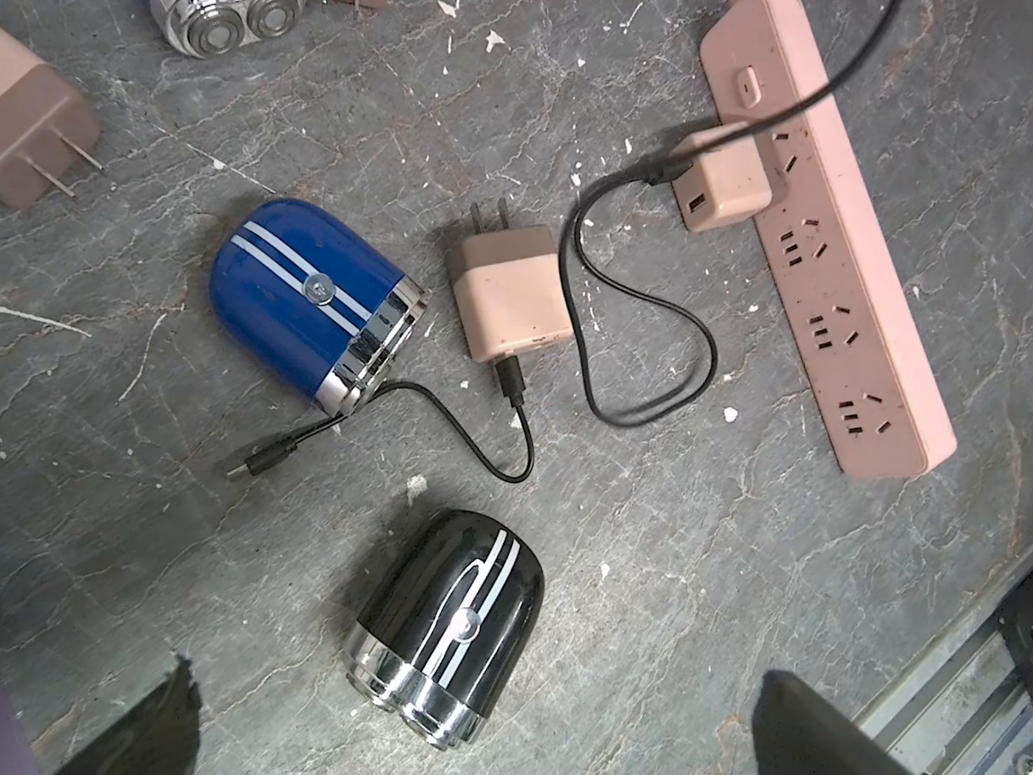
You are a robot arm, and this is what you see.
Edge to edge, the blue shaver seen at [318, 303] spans 2.6 in.
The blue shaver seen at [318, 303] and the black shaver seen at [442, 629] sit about 4.3 in from each other.
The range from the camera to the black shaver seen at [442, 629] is 7.4 in.
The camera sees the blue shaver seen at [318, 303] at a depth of 7.6 in.
